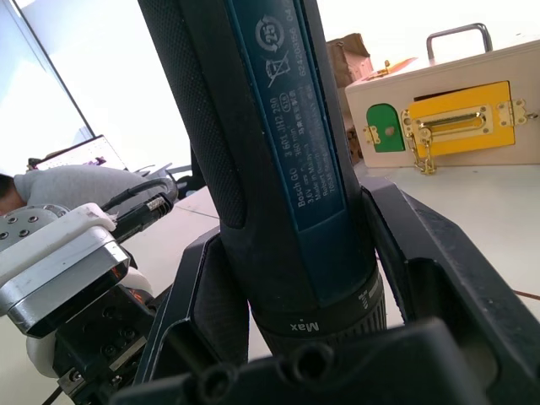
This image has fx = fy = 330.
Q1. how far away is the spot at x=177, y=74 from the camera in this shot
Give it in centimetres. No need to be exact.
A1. about 6 cm

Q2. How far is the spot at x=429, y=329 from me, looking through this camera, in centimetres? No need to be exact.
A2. about 4 cm

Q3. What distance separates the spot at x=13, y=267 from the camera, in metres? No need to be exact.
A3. about 0.11 m

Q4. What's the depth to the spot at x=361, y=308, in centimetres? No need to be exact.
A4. about 8 cm

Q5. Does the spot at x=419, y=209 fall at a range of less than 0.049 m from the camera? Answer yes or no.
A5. no

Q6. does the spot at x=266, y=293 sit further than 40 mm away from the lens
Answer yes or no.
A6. yes

